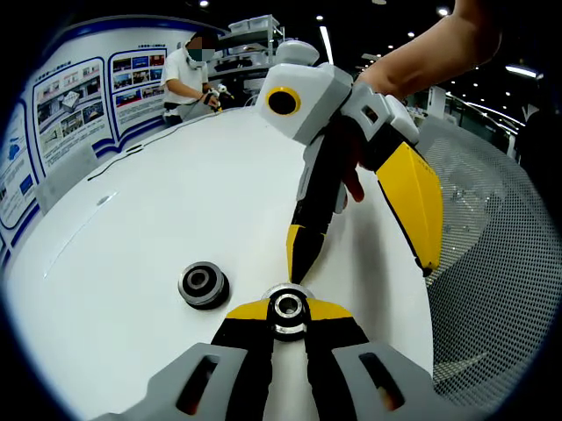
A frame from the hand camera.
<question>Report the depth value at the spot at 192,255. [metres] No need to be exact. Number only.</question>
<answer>0.18</answer>
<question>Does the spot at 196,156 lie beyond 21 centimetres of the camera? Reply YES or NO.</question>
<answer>YES</answer>
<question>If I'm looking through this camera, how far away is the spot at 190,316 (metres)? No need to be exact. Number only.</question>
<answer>0.12</answer>
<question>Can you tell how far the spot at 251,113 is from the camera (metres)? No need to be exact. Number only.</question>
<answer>0.99</answer>
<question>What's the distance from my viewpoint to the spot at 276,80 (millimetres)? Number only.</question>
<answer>112</answer>
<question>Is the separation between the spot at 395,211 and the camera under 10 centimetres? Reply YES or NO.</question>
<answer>YES</answer>
